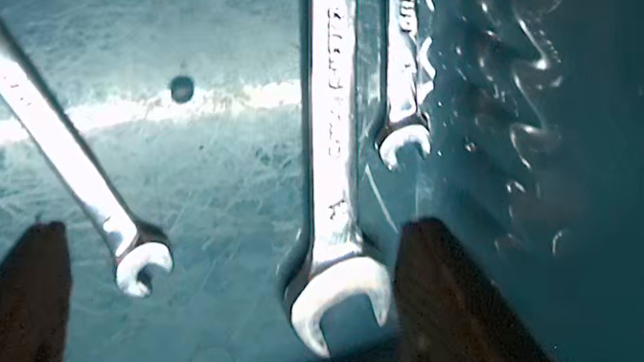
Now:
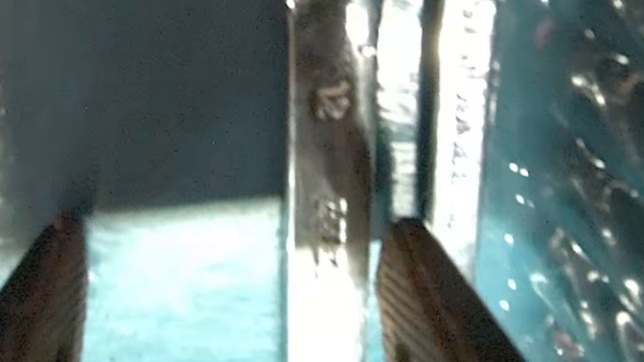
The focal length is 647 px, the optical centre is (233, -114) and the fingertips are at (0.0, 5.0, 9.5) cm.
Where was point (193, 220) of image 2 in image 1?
[255, 38]
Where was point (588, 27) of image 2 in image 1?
out of view
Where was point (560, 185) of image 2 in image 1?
out of view
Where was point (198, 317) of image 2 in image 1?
[256, 110]
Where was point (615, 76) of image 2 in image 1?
out of view
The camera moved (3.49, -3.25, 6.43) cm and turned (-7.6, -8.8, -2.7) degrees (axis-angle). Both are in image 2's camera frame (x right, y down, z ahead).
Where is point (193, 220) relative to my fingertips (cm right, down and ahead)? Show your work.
In image 1: (255, 38)
Lens distortion: small
Corrected for the turn = (255, 38) rotated by (7.6, 8.8, 2.7) degrees = (349, -46)
Parallax in y = -46 − 220 = -266 px
Pixels from centre = -46 − (-114) = 68 px
Depth = (focal length × move down − pixels from centre × move ahead) ÷ parallax = (647 × (-3.25) − 68 × 6.43) ÷ (-266) = (-2102.75 − 437.24) ÷ (-266) = -2539.99 ÷ (-266) = 9.5 cm
Right of the camera ≈ -0.6 cm
Down from the camera ≈ 4.6 cm
Offset = (right, down, depth) − fingertips = (-0.6, 4.6, 9.5) − (0.0, 5.0, 9.5) = (-0.6, -0.4, 0.0) cm
Between the fingers? yes
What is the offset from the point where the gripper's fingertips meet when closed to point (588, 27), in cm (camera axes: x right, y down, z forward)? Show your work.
In image 1: out of view, so can't triangulate
Depth ≈ 8.1 cm
Right of the camera = (x − centre x) × depth ÷ focal length = (588 − 233) × 8.1 ÷ 647 = 4.4 cm
Down from the camera = (y − centre y) × depth ÷ focal length = (27 − (-114)) × 8.1 ÷ 647 = 1.8 cm
Offset = (right, down, depth) − fingertips = (4.4, 1.8, 8.1) − (0.0, 5.0, 9.5) = (4.4, -3.2, -1.4) cm
Between the fingers? no
